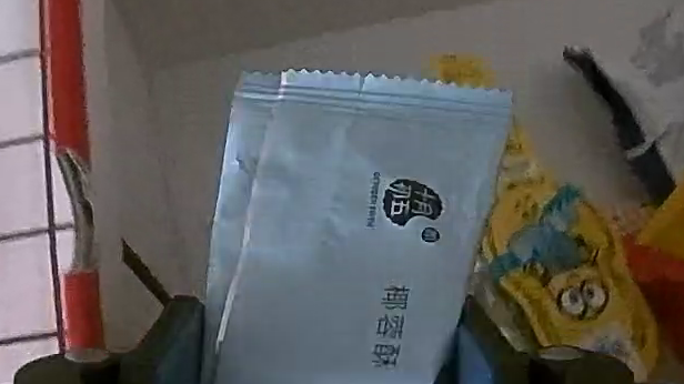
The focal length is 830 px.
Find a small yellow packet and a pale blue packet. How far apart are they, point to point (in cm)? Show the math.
Small yellow packet: at (551, 251), depth ~ 23.3 cm
Pale blue packet: at (334, 311), depth ~ 13.6 cm
Offset in the image plane ~ 6.5 cm
Depth offset = 23.3 - 13.6 = 9.7 cm
Total distance = sqrt(offset in the image plane**2 + depth offset**2) = sqrt(6.5**2 + 9.7**2) = 11.7 cm
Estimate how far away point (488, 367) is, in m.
0.115
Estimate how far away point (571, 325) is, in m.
0.220
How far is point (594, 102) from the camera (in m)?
0.287
